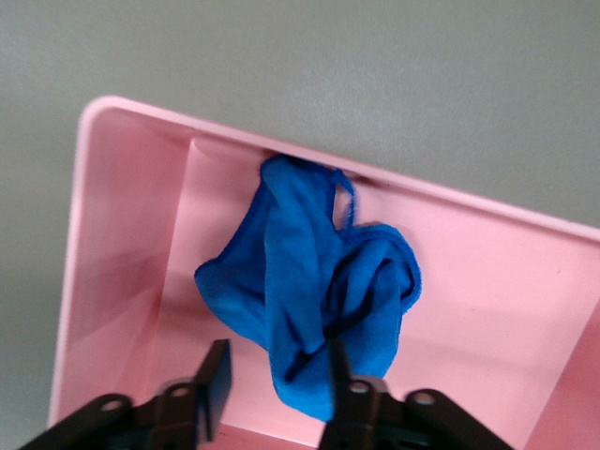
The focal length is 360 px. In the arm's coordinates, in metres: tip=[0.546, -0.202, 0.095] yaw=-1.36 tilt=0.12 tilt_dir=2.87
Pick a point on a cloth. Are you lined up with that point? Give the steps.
Cloth: at (294, 283)
Spot straight below the gripper: (283, 329)
Error right in the image ≈ 0.005 m
Error up in the image ≈ 0.019 m
Image right, in the arm's axes = (cos(yaw), sin(yaw)) = (cos(-1.36), sin(-1.36)) = (0.209, -0.978)
Image up, in the arm's axes = (-sin(yaw), cos(yaw)) = (0.978, 0.209)
Move = error right * image right + error up * image up = 0.005 * (0.209, -0.978) + 0.019 * (0.978, 0.209) = (0.020, -0.001) m
Goal = tip + move = (0.546, -0.202) + (0.020, -0.001) = (0.566, -0.203) m
Distance to move = sqrt(0.020^2 + (-0.001)^2) = 0.02002 m
Lined up (within 0.02 m)? 0.02002 >= 0.02, so no
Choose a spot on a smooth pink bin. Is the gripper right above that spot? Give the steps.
Smooth pink bin: at (165, 183)
Spot straight below the gripper: (283, 329)
Error right in the image ≈ -0.074 m
Error up in the image ≈ 0.072 m
Image right, in the arm's axes = (cos(yaw), sin(yaw)) = (cos(-1.36), sin(-1.36)) = (0.209, -0.978)
Image up, in the arm's axes = (-sin(yaw), cos(yaw)) = (0.978, 0.209)
Move = error right * image right + error up * image up = -0.074 * (0.209, -0.978) + 0.072 * (0.978, 0.209) = (0.055, 0.087) m
Goal = tip + move = (0.546, -0.202) + (0.055, 0.087) = (0.601, -0.115) m
Distance to move = sqrt(0.055^2 + 0.087^2) = 0.103 m
Lined up (within 0.02 m)? 0.103 >= 0.02, so no
